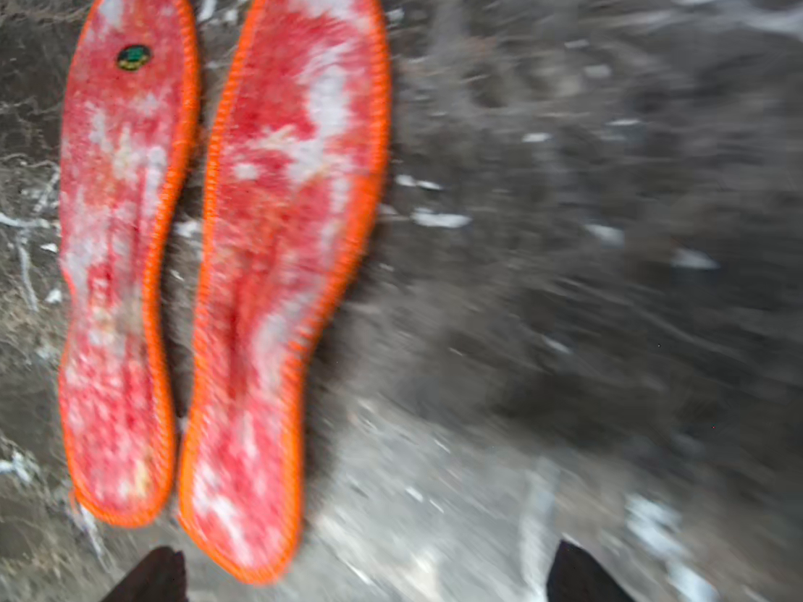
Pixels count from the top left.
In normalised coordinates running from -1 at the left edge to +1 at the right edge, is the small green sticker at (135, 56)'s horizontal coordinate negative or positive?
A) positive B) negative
B
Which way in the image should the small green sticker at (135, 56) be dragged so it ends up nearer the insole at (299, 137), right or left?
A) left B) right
B
